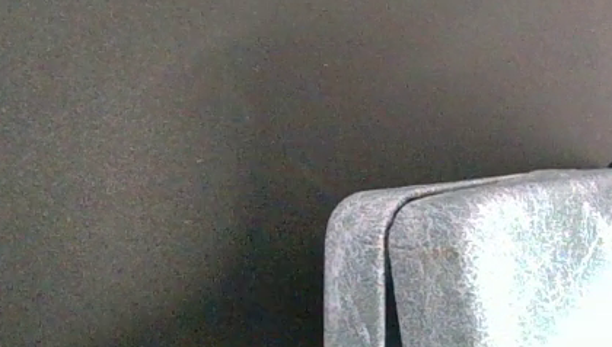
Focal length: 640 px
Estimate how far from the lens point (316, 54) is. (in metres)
0.143 metres

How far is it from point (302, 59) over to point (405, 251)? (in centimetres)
6.4 centimetres

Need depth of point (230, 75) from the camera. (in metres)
0.132 metres

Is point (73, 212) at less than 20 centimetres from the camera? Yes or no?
Yes

